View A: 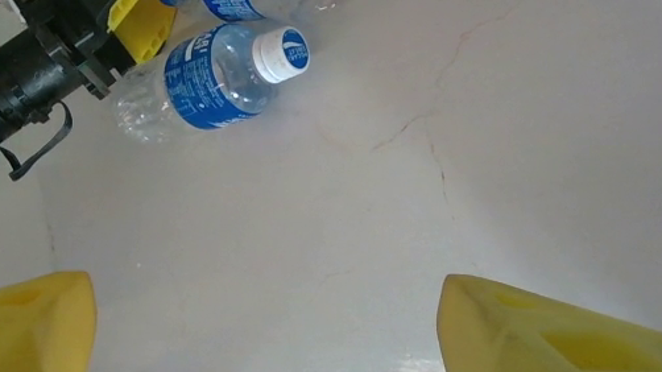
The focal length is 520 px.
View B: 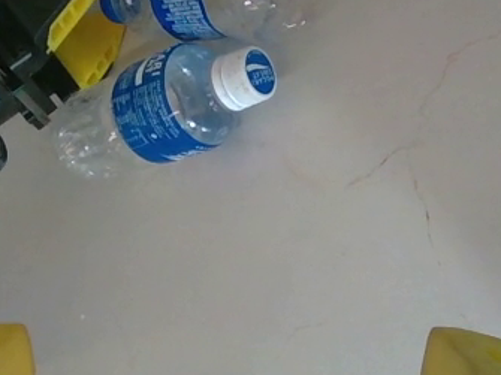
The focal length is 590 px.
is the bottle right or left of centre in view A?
left
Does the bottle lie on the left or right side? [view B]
left
